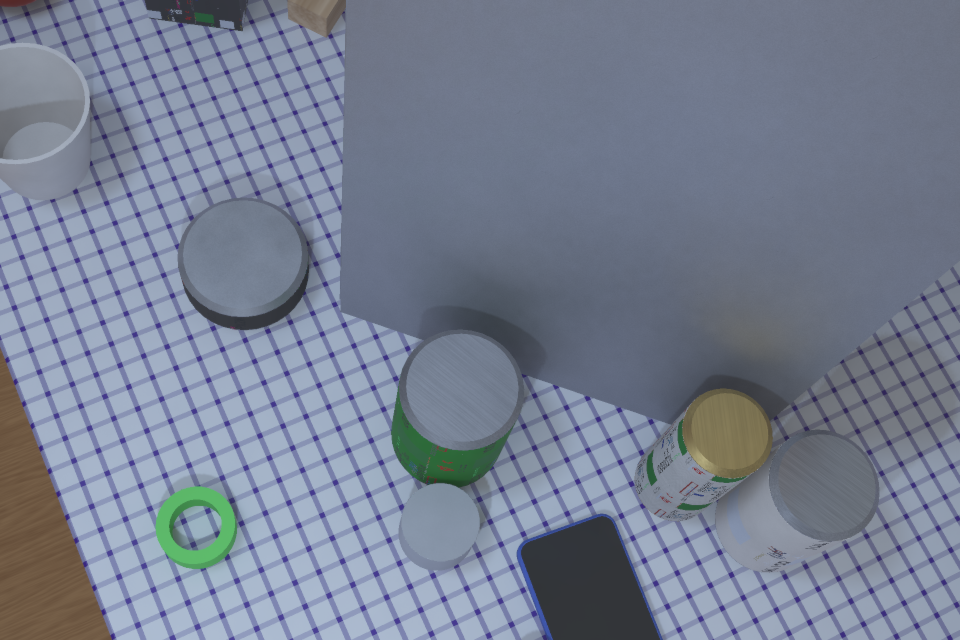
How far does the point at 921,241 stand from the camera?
1.865 feet

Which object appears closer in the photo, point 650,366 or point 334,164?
point 650,366

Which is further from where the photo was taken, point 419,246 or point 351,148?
point 419,246

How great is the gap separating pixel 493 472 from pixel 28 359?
0.313 m

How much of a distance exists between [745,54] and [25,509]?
131.7 centimetres

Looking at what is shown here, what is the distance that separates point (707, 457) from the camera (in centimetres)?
73.7

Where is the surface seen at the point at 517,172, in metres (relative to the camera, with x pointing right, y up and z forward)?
(0.018, 0.071, 0.626)

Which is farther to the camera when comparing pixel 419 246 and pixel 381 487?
pixel 381 487

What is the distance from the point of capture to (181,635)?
0.802 meters

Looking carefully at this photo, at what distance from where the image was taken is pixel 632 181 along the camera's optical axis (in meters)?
0.600

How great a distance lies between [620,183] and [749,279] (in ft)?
0.311

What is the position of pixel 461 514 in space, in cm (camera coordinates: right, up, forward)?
(-1.2, -12.1, 81.0)

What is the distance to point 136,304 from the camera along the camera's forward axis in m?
0.871

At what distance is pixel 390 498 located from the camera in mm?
845

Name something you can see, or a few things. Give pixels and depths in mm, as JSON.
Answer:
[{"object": "cup", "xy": [42, 121], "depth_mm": 904}]

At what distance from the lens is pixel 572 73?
0.535 meters

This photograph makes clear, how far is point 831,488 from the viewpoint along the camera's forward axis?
0.751 metres

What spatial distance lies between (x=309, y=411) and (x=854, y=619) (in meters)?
0.382
